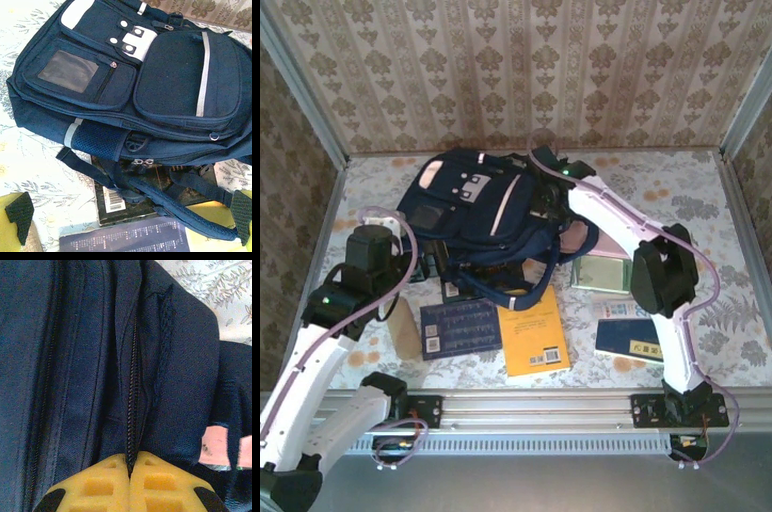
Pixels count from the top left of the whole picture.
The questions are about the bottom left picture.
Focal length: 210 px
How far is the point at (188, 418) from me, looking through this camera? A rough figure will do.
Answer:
4 in
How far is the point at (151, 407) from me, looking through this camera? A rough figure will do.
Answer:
4 in
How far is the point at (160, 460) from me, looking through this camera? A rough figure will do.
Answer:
3 in
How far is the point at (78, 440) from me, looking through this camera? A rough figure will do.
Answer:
4 in
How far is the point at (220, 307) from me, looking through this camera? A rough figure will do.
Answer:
8 in
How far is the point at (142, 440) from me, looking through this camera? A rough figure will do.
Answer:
4 in
